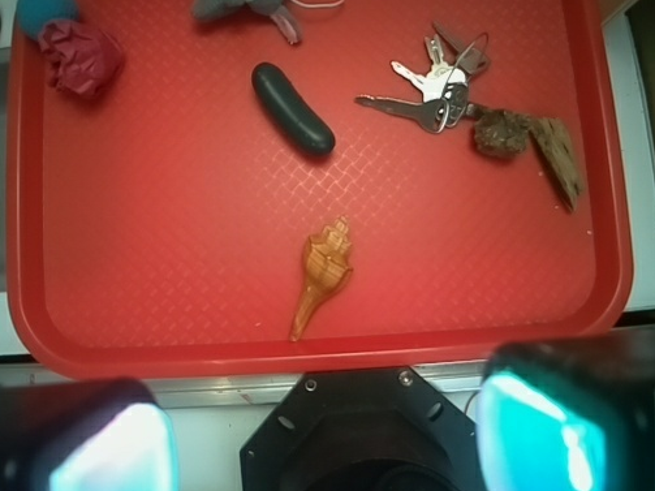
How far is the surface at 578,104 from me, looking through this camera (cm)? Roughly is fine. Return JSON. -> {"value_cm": 30}
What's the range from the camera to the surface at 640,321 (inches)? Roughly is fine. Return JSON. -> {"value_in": 11}
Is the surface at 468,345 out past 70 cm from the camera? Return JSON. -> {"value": false}
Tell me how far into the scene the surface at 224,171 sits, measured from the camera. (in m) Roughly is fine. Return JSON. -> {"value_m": 0.29}
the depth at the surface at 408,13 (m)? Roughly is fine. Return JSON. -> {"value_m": 0.30}
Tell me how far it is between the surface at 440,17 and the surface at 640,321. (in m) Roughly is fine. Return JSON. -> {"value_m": 0.26}
